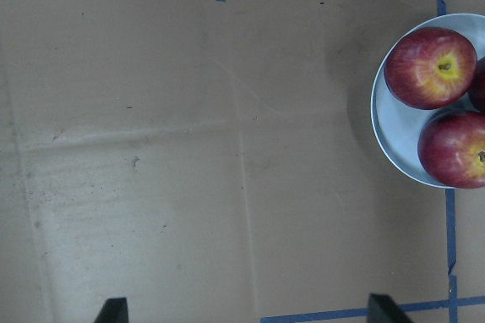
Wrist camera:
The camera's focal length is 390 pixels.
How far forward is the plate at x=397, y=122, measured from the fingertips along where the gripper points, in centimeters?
28.4 centimeters

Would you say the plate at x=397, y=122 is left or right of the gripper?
right

